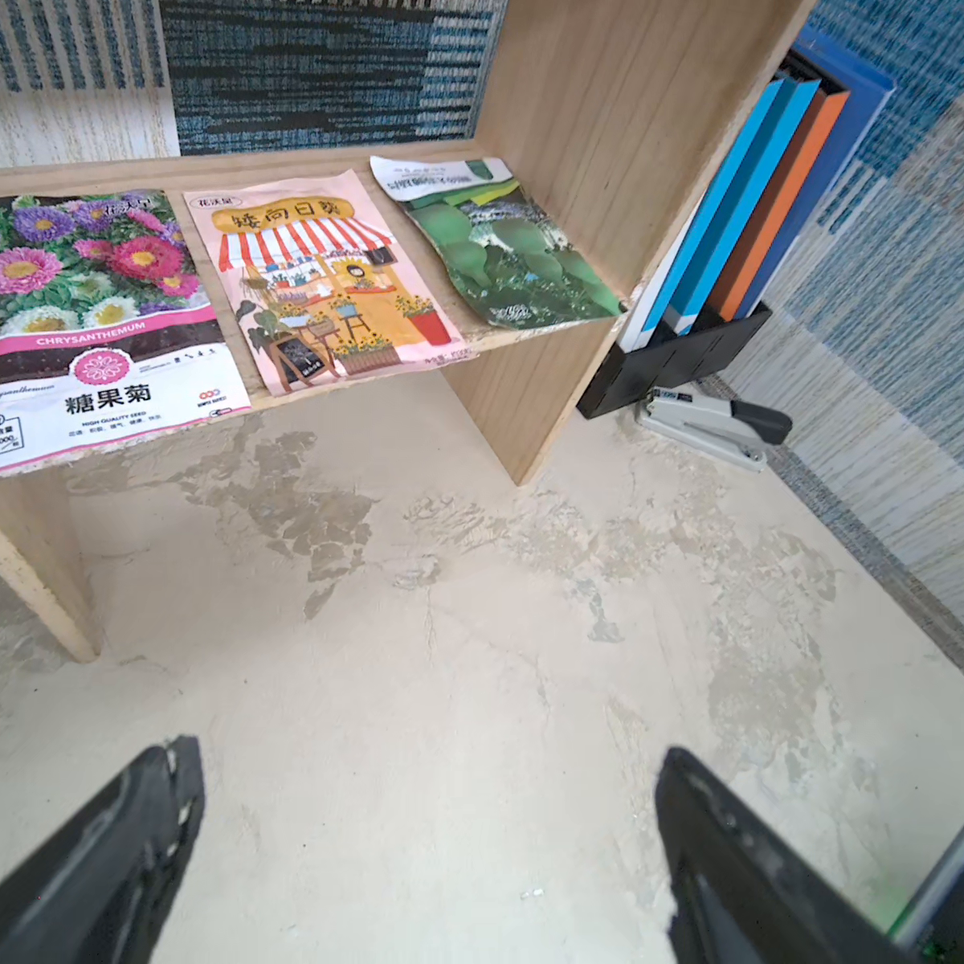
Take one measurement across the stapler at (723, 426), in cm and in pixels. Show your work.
Actual size: about 14.7 cm
Opposite edges: (642, 399), (776, 444)
Size in the image = sqrt((776 - 642)^2 + (444 - 399)^2) = 141 px
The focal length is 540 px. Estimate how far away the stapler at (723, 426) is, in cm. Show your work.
Depth = focal length * actual size / size in the image = 540 * 14.7 / 141 = 56.3 cm
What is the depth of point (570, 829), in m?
0.37
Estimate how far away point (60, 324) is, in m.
0.25
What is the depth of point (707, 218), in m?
0.45
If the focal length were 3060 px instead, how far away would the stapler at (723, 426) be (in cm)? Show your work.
Depth = focal length * actual size / size in the image = 3060 * 14.7 / 141 = 319.0 cm
